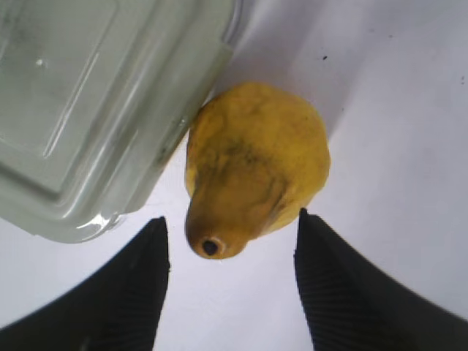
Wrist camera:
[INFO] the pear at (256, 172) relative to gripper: 1.0 cm to the right / 1.3 cm up / 2.4 cm forward
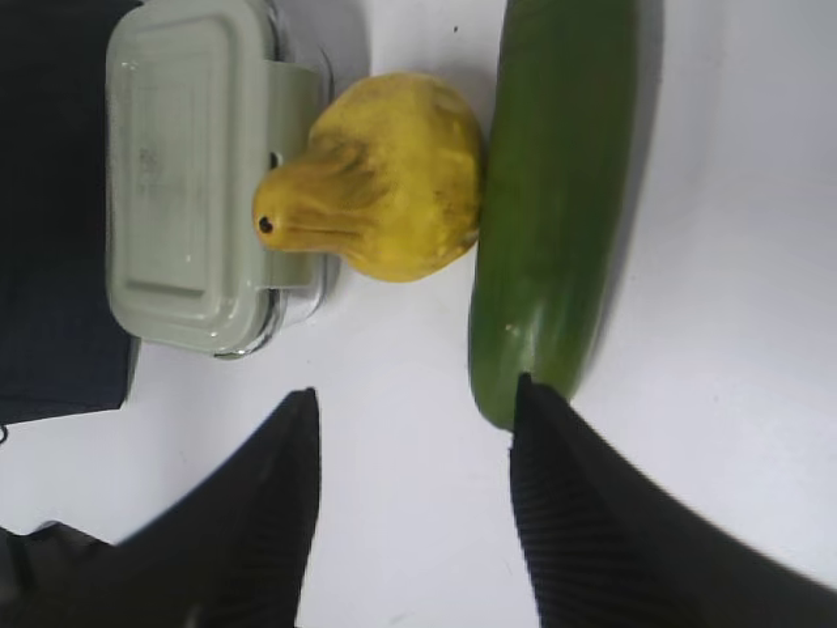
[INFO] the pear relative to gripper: 0.9 cm to the left / 2.1 cm up / 10.0 cm forward
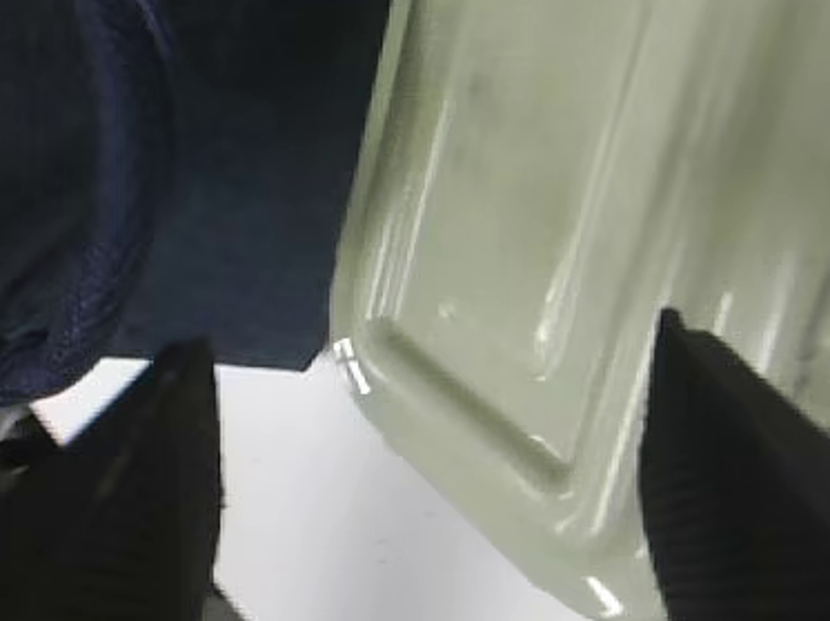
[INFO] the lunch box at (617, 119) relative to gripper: 3.0 cm to the right / 0.9 cm up / 5.9 cm forward
